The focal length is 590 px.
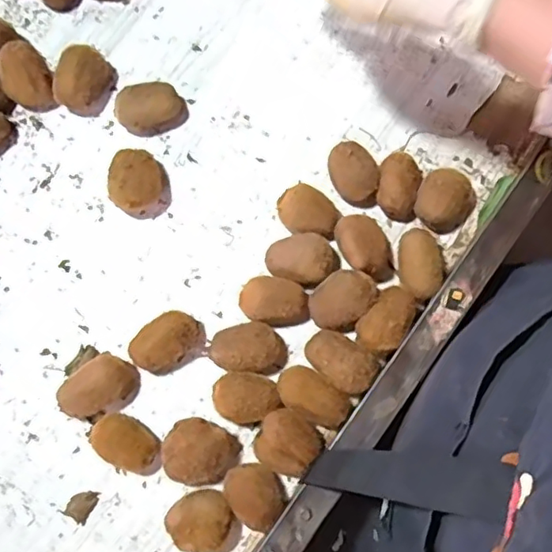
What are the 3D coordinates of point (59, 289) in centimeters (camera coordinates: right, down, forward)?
(-20.3, 1.3, 54.8)

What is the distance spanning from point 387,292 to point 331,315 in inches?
2.25

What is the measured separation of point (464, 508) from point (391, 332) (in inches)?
6.93

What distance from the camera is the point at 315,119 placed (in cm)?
57.4

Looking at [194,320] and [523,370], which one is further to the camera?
[194,320]

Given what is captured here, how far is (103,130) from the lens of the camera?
1.892 feet

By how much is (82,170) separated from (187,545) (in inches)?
13.97

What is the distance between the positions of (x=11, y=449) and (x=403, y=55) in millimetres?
520

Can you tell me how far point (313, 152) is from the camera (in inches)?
22.35

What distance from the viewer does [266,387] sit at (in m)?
0.50

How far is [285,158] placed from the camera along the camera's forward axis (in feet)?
1.86

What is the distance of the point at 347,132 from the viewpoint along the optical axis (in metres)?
0.57

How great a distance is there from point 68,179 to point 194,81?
0.516ft

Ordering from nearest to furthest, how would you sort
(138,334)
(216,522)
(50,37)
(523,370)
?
(523,370)
(216,522)
(138,334)
(50,37)

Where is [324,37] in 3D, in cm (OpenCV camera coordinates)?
(4.9, -24.0, 58.8)

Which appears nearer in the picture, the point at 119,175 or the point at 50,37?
the point at 119,175

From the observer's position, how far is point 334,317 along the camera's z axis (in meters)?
0.51

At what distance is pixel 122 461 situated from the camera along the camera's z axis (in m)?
0.49

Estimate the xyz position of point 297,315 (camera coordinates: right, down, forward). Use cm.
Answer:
(1.9, 3.5, 51.2)

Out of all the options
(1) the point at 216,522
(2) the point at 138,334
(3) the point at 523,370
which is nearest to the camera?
(3) the point at 523,370

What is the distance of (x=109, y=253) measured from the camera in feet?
1.82

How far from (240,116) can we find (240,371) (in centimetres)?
25.0

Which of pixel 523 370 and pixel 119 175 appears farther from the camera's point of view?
pixel 119 175
